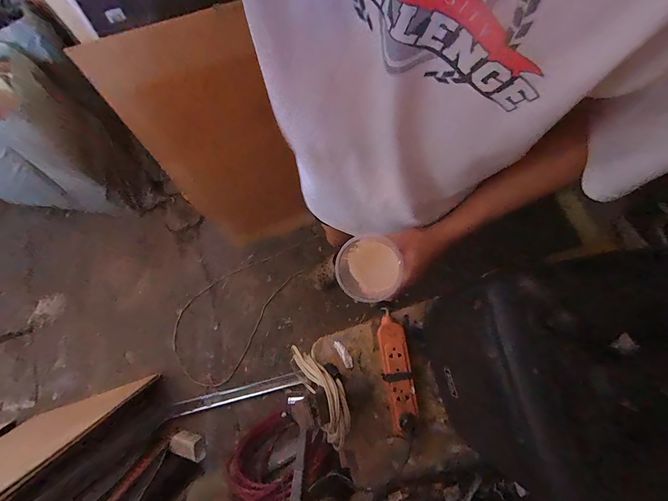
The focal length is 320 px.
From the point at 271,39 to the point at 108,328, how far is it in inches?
57.07

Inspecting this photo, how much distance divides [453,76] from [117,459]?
1.215 m

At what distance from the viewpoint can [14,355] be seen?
4.555ft

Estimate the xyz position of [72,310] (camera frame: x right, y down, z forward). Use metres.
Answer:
(-1.128, 0.258, 1.362)

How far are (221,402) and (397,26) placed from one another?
134.6 centimetres

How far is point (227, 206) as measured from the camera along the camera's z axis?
125.0 centimetres

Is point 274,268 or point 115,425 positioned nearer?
point 115,425

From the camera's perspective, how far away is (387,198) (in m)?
0.445

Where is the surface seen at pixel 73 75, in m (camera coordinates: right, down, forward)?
(-0.858, -0.577, 1.039)

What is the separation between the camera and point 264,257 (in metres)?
1.386

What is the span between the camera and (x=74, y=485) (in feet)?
2.505

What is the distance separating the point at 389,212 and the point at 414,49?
0.263 metres

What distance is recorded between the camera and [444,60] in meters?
0.244

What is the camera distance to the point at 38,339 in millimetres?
1261

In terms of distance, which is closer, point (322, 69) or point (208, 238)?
point (322, 69)

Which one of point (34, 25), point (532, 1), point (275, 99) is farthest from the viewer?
point (34, 25)

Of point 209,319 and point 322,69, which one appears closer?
point 322,69

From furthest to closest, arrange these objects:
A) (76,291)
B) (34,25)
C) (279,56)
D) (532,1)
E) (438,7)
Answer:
(76,291), (34,25), (279,56), (438,7), (532,1)

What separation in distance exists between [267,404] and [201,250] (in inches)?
28.44

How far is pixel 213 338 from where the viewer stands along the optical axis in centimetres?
130.4

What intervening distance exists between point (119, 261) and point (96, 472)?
93.8 cm

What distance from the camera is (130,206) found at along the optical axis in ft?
4.393

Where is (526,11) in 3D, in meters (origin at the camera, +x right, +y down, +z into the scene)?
(0.114, -0.142, 0.187)
